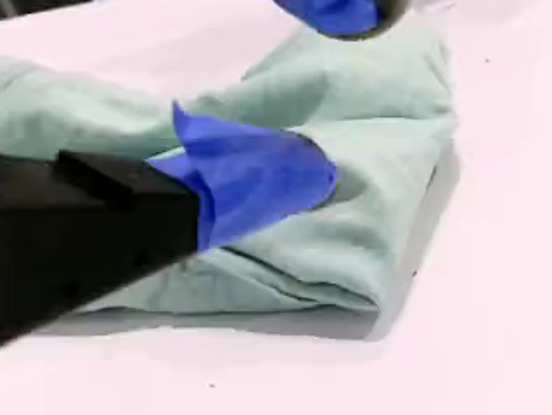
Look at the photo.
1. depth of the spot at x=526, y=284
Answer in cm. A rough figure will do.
About 16 cm from the camera.
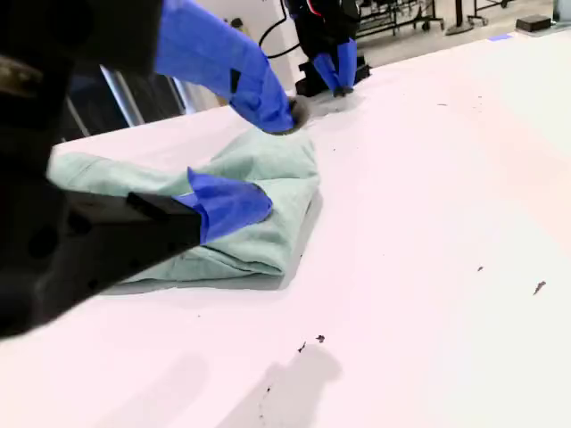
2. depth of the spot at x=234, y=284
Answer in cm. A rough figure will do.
About 17 cm from the camera.
